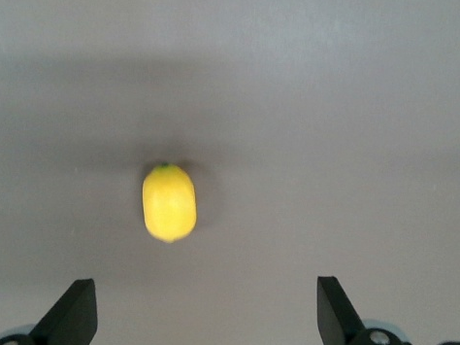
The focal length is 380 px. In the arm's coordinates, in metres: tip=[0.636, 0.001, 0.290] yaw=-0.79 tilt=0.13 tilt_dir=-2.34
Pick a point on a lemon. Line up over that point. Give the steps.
Lemon: pixel (169, 204)
Where the gripper would land: (218, 137)
Offset right in the image ≈ -0.054 m
Offset up in the image ≈ -0.060 m
Image right, in the arm's axes = (cos(yaw), sin(yaw)) = (cos(-0.79), sin(-0.79)) = (0.704, -0.710)
Image up, in the arm's axes = (-sin(yaw), cos(yaw)) = (0.710, 0.704)
Move = offset right · image right + offset up · image up = -0.054 · (0.704, -0.710) + (-0.060) · (0.710, 0.704) = (-0.081, -0.004) m
Target = tip + move = (0.636, 0.001) + (-0.081, -0.004) = (0.555, -0.003) m
Length of the move = √((-0.081)² + (-0.004)²) = 0.081 m
Lined up to begin with (within 0.02 m)? 0.081 ≥ 0.02, so no
